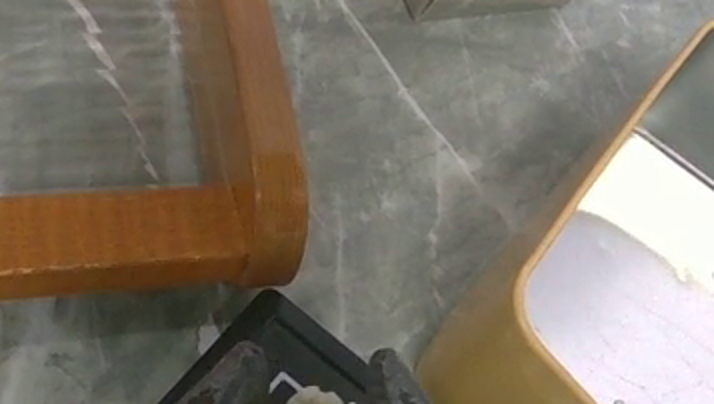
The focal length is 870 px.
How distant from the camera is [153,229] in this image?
170mm

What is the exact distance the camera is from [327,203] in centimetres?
21.4

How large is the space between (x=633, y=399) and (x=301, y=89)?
4.53 inches

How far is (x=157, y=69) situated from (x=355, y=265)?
0.070 metres

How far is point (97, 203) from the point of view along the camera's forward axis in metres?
0.170

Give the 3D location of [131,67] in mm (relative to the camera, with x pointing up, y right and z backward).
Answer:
(33, -56, -216)

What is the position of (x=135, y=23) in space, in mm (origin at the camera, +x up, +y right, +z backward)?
(45, -56, -223)

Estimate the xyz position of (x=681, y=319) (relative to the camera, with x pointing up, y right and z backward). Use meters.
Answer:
(-0.031, 0.085, -0.225)

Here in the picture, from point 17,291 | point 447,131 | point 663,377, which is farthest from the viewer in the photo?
point 447,131

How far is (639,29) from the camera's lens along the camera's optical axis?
11.11 inches

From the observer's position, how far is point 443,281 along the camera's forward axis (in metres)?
0.213

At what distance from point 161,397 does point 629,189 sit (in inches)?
5.50

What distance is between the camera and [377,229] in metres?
0.215

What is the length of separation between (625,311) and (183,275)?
11.6 cm

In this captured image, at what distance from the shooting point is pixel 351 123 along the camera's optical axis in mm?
229

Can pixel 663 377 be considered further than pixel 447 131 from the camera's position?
No

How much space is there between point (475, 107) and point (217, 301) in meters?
0.096

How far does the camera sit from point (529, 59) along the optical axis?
260 millimetres

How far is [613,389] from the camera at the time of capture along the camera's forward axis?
20.9 cm

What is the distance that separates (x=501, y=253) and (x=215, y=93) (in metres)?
0.079

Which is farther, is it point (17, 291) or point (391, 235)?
point (391, 235)

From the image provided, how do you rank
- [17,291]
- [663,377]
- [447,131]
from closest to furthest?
[17,291]
[663,377]
[447,131]

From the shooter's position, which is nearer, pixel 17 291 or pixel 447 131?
pixel 17 291
